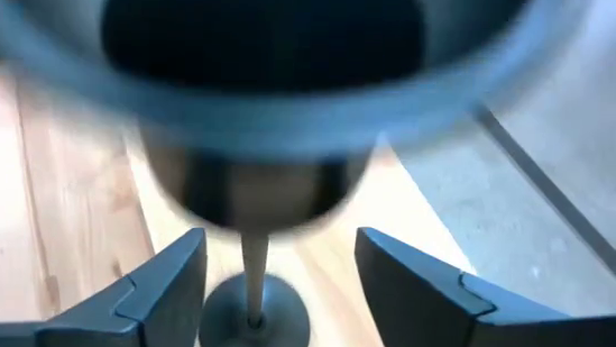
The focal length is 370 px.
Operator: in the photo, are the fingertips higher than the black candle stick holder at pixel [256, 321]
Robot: yes
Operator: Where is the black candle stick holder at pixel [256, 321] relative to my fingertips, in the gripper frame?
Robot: 1.0 centimeters left, 8.5 centimeters down, 6.6 centimeters forward
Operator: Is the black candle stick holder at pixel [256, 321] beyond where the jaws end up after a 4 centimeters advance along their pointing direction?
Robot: yes
